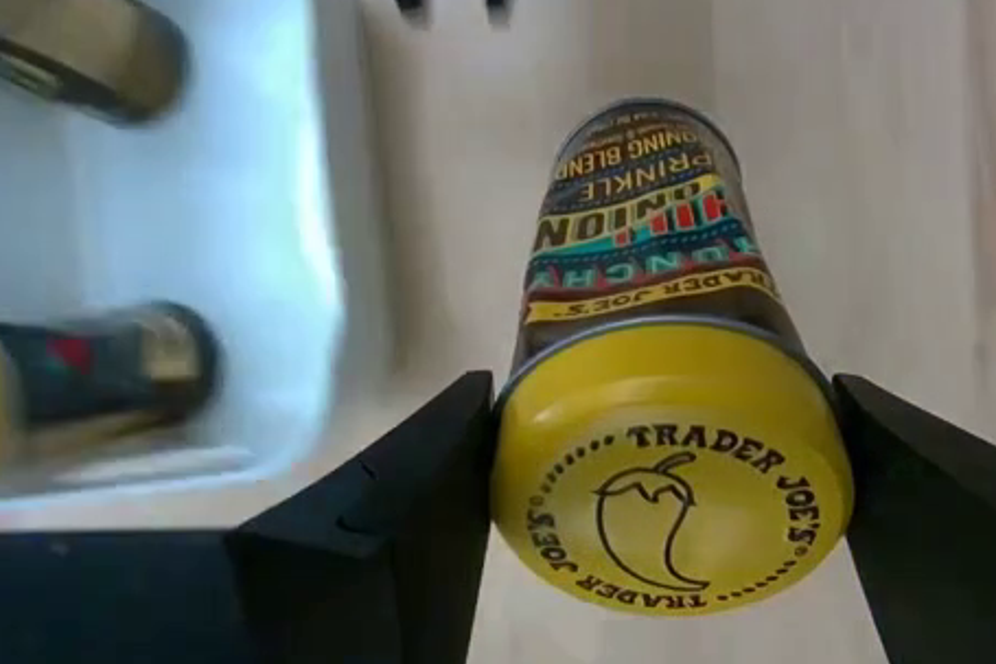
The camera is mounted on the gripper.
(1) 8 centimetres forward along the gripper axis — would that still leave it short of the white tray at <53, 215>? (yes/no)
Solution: Yes
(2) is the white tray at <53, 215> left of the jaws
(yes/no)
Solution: Yes
